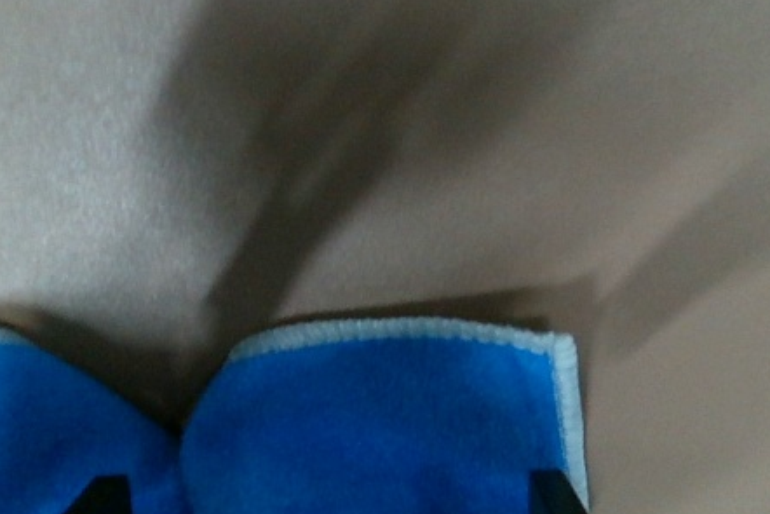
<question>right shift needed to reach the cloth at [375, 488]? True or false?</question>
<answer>True.</answer>
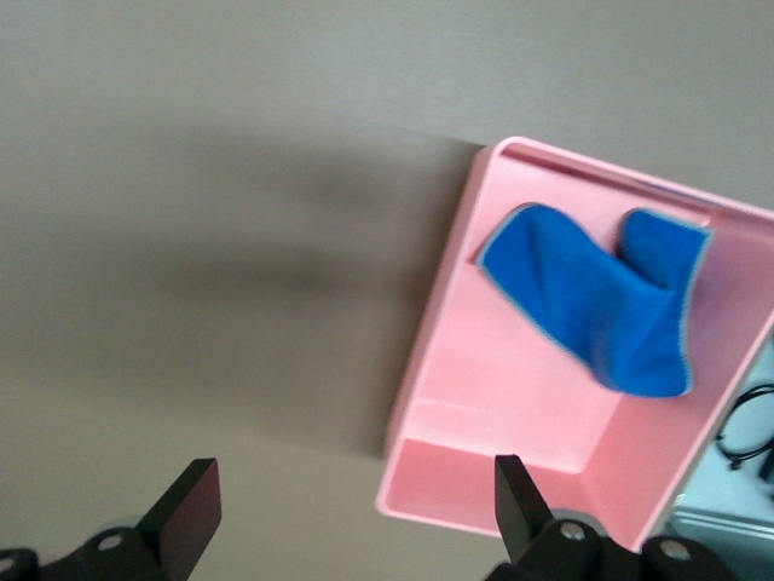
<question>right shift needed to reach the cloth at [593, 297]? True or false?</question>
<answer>True.</answer>
